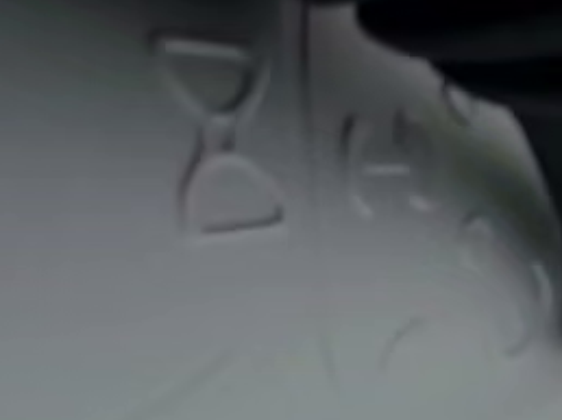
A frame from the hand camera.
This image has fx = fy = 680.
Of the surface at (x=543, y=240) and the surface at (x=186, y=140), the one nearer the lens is the surface at (x=186, y=140).
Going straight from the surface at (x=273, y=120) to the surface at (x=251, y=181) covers 0.007 m.
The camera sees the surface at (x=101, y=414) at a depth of 0.060 m.
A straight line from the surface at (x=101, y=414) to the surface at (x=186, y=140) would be 0.027 m long.
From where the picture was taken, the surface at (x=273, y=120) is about 0.069 m away.
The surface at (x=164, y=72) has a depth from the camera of 0.063 m.
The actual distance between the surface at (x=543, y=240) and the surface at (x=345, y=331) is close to 0.030 m.
